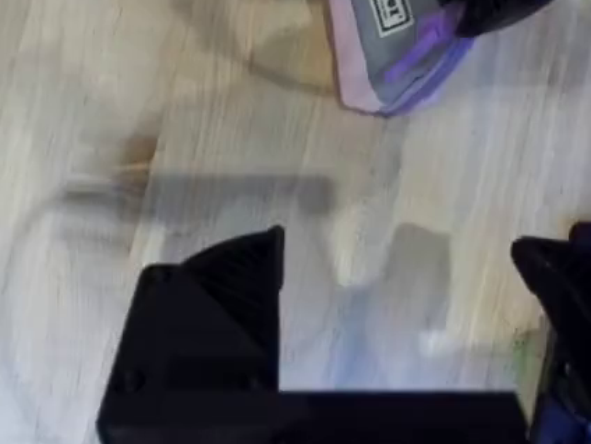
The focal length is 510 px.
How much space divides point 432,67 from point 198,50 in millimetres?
144

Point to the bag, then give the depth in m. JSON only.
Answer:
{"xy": [381, 37], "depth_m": 0.282}

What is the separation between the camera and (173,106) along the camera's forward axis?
1.036ft

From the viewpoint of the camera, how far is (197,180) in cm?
31.8

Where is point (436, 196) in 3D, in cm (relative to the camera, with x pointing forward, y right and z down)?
(34.5, 9.5, -1.7)

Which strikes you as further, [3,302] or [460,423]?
[3,302]

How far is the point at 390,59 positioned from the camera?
283 mm

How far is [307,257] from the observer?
329 mm

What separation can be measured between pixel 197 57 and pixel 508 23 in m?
0.183

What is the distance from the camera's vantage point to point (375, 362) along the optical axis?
33.6cm

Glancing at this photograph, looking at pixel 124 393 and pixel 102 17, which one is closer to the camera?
pixel 124 393

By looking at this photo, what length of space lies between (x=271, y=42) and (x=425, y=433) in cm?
27.7

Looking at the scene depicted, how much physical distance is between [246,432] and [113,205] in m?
0.235

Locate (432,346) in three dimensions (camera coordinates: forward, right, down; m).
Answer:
(0.343, 0.092, 0.084)

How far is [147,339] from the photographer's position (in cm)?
13.2

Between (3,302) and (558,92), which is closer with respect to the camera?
(3,302)

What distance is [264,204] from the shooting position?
325 mm

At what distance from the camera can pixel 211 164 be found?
319mm
